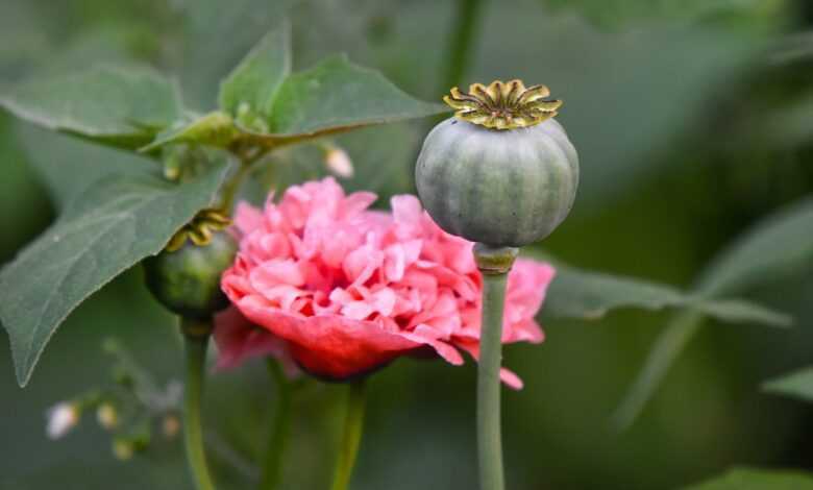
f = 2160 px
(1) How wide is the immature seed pod @ 498,166 from the gripper's point of view, in millimetres? A rough figure will do. Use a full sentence.
Solution: A grasp on the immature seed pod @ 498,166 requires a jaw opening of about 39 mm.
(2) The seed pod crown @ 503,104 length, in millimetres? A rough figure will do. Use a full sentence.
Solution: Based on the photo, the length of the seed pod crown @ 503,104 is estimated at 28 mm.
(3) distance the seed pod crown @ 503,104 and the immature seed pod @ 498,166
In millimetres, please. A rough figure will do. Use a full sentence.
Solution: The immature seed pod @ 498,166 lies at a distance from the seed pod crown @ 503,104 of about 20 mm.
